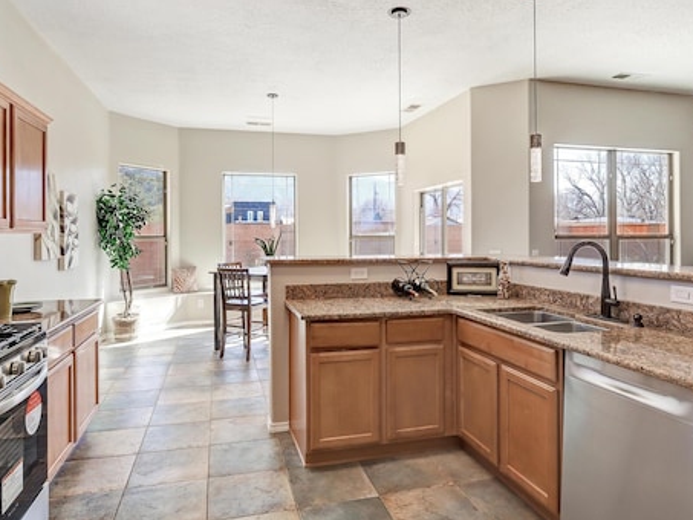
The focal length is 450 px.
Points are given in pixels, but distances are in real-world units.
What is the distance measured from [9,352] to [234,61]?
3297 mm

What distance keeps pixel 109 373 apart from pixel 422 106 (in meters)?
4.56

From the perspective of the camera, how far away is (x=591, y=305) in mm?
2536

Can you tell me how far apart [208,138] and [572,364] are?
6.20 meters

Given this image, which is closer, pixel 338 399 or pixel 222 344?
pixel 338 399

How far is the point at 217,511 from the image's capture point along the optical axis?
2.23 metres

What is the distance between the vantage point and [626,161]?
203 inches

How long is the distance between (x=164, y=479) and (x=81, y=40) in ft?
11.2

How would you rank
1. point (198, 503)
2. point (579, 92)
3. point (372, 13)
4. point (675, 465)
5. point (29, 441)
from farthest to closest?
point (579, 92) → point (372, 13) → point (198, 503) → point (29, 441) → point (675, 465)

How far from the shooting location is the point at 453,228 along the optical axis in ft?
18.8

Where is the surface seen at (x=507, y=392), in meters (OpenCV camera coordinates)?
(0.80, 0.65, 2.28)

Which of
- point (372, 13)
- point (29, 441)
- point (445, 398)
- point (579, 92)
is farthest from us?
point (579, 92)

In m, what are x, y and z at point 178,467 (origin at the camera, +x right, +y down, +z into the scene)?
(-0.95, 1.17, 2.64)

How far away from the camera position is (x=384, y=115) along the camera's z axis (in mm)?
6078

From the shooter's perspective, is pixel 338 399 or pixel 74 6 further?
pixel 74 6

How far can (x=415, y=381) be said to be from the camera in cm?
267

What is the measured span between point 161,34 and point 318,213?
4038 mm

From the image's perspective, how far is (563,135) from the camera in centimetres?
482

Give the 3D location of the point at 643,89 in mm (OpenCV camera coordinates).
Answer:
(3354, -1932, 5029)

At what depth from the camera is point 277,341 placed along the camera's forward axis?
302 cm

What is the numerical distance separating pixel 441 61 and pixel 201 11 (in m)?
2.17

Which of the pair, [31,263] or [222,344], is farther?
[222,344]

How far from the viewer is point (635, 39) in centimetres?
368
